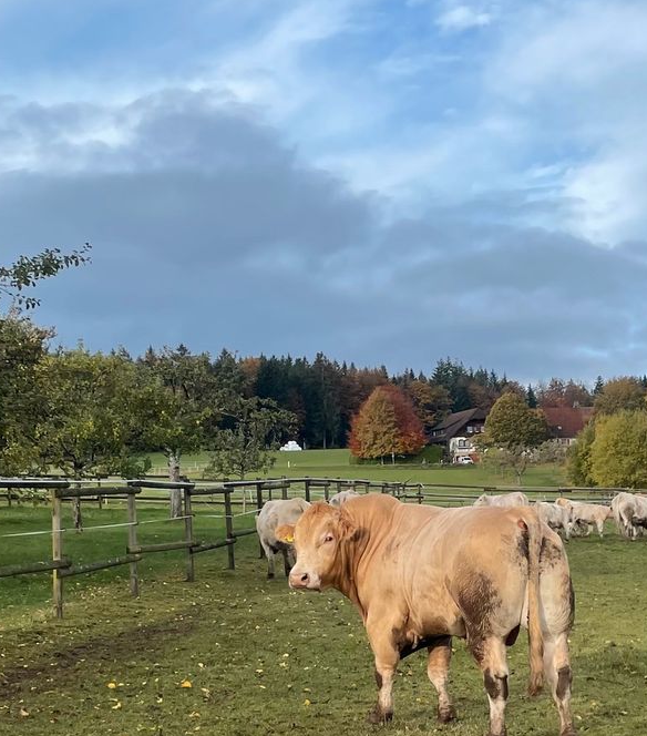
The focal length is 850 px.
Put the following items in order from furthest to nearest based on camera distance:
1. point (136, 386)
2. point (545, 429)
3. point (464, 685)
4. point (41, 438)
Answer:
1. point (545, 429)
2. point (136, 386)
3. point (41, 438)
4. point (464, 685)

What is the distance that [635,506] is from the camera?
85.2 feet

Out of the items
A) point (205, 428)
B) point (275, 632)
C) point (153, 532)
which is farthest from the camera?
point (205, 428)

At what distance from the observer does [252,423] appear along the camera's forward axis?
138 feet

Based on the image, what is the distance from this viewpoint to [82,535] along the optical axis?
24.6m

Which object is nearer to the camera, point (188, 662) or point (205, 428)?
point (188, 662)

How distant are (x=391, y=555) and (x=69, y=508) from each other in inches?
1250

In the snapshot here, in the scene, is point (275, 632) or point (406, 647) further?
point (275, 632)

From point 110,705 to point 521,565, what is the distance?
3.75 metres

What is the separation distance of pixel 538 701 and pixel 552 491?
3528 cm

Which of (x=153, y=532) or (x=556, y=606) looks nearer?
(x=556, y=606)

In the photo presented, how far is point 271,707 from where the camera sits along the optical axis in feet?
23.4

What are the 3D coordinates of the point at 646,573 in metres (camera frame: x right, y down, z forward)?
(6.74, 4.30, 17.77)

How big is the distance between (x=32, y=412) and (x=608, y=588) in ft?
37.3

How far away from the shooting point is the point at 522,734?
6252mm

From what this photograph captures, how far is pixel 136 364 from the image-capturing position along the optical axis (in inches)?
1737

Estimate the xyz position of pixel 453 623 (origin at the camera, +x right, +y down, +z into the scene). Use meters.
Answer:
(0.98, 1.93, 6.35)

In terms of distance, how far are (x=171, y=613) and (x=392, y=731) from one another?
6.34 metres

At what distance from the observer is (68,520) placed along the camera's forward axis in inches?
1260

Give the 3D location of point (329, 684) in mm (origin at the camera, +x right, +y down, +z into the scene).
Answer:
(58, 3034, 8010)

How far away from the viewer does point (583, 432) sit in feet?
203

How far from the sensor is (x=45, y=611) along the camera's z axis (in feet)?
38.7

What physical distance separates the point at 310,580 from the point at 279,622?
16.7 ft
